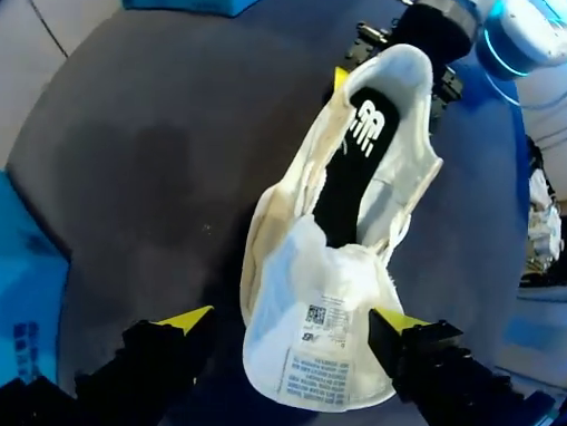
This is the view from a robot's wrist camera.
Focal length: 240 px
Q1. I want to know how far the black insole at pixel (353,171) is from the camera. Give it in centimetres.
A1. Around 20.5cm.

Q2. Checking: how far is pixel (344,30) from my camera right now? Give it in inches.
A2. Looks like 11.2in.

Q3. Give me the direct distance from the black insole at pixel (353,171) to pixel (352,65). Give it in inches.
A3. About 4.4in apart.

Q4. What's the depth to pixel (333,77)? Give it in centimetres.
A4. Roughly 26.3cm from the viewpoint.

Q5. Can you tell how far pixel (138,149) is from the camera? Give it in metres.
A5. 0.225m from the camera.

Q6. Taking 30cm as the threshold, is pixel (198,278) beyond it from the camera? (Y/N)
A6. N

